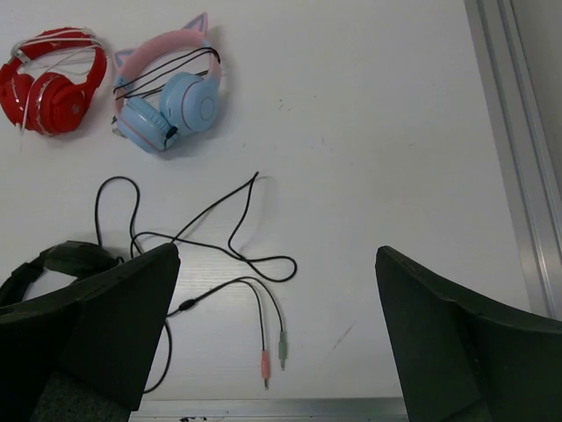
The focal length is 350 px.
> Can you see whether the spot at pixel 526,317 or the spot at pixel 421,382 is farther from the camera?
The spot at pixel 421,382
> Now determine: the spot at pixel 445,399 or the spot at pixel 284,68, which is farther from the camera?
The spot at pixel 284,68
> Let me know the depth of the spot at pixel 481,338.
6.8 cm
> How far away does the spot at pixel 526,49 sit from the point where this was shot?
51.7 cm
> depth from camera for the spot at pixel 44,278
49.8 cm
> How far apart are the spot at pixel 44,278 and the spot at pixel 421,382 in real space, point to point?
56.4 cm
